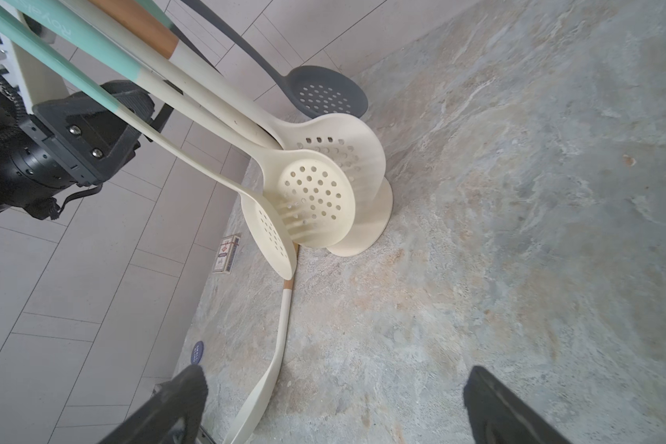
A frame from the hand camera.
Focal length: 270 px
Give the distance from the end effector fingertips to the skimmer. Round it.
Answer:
Measured from the fingertips, the skimmer is 37 cm away.
